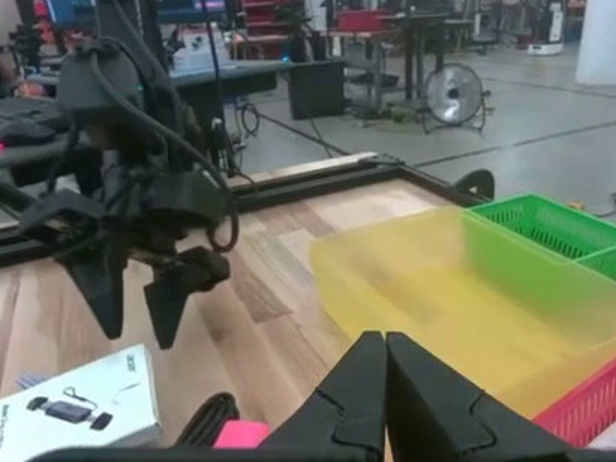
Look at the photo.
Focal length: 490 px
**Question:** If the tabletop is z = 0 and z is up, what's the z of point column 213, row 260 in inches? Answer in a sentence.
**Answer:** Its height is 2.4 inches.

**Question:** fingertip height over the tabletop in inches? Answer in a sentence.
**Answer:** The drop is 8.2 inches.

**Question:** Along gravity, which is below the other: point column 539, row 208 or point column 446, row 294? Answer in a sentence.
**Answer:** Point column 446, row 294 is lower.

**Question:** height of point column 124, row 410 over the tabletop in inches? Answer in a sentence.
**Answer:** It's 1.5 inches up.

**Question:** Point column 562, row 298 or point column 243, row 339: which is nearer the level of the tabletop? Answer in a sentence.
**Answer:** It's point column 243, row 339.

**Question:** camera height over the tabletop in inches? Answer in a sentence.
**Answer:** It's 11.0 inches up.

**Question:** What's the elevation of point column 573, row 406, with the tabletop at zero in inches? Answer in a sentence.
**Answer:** It's 2.2 inches up.

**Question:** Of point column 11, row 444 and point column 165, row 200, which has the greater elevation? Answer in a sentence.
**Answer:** It's point column 165, row 200.

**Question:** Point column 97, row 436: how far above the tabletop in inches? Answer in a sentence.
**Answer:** Its height is 1.3 inches.

